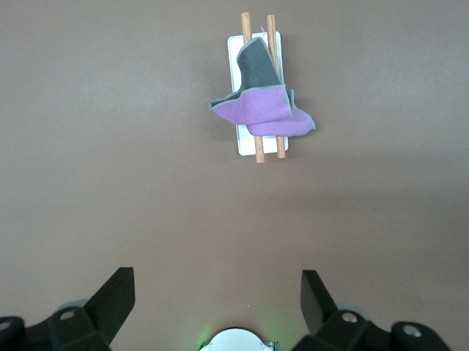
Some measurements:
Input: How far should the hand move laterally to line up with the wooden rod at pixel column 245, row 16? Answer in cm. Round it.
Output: Right by 2 cm
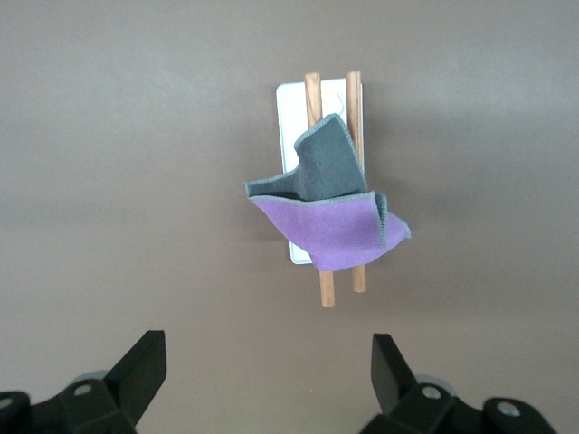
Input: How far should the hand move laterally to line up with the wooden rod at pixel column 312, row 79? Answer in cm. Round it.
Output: Right by 3 cm
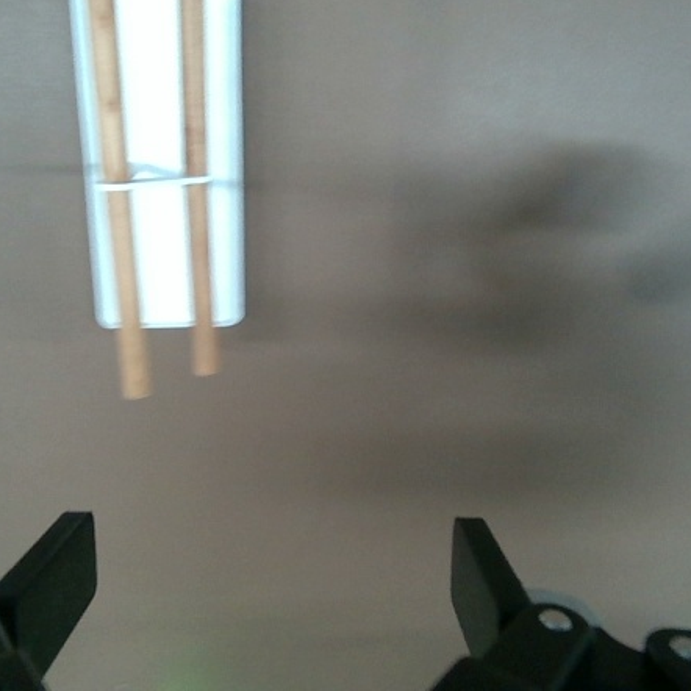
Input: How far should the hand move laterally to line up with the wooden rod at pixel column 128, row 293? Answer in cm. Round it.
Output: Left by 9 cm
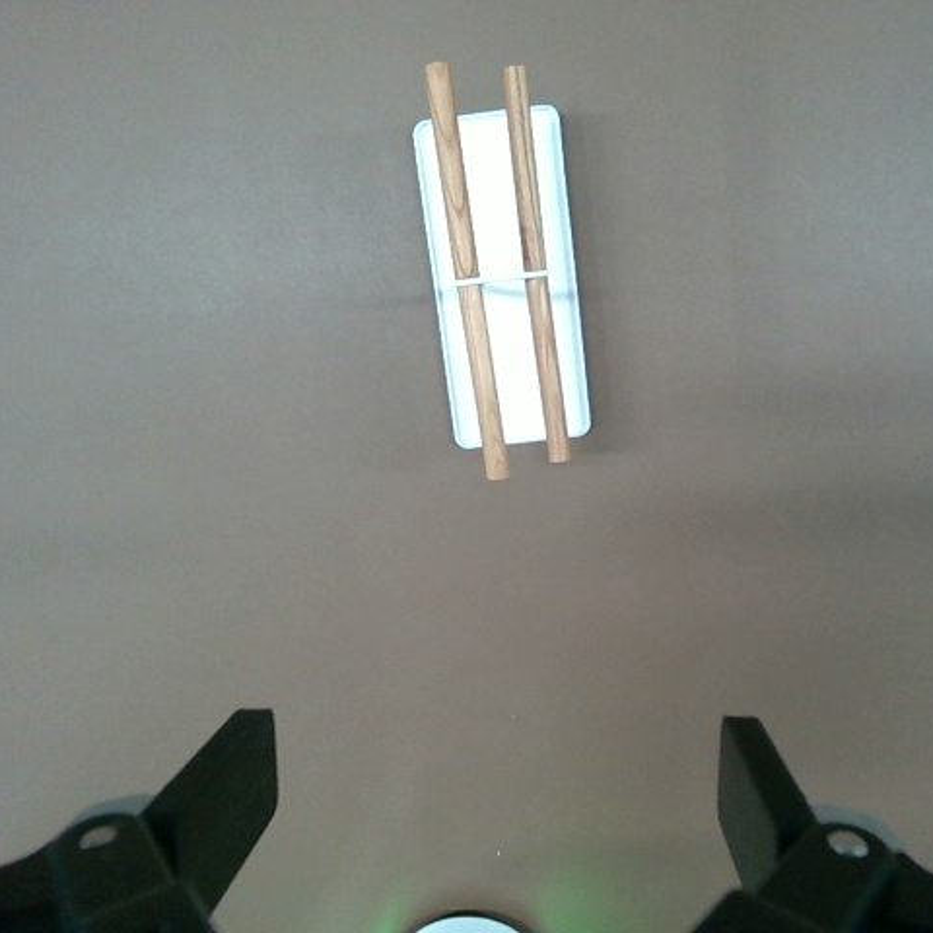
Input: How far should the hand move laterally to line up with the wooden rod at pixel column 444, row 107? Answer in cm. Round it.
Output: Left by 5 cm
